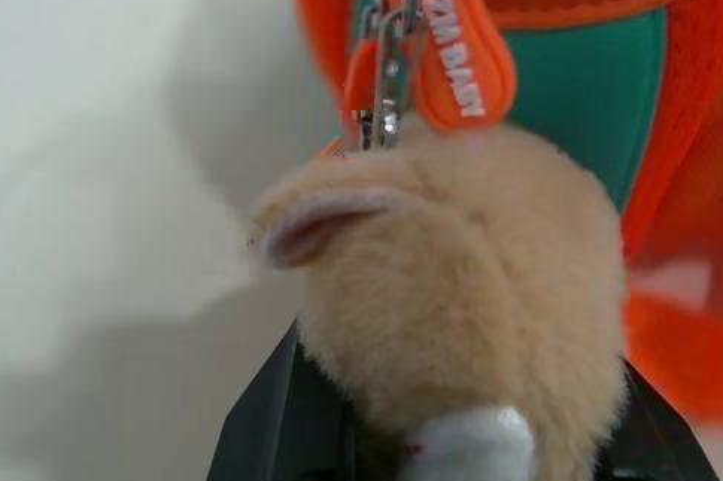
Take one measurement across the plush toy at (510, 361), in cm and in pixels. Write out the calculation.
True span ≈ 3.3 cm
Edges: (319, 366), (622, 359)
Apparent span = √((622 − 319)² + (366 − 359)²) = 303 px
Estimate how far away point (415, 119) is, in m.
0.080
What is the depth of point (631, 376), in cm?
6.9
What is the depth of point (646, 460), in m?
0.059
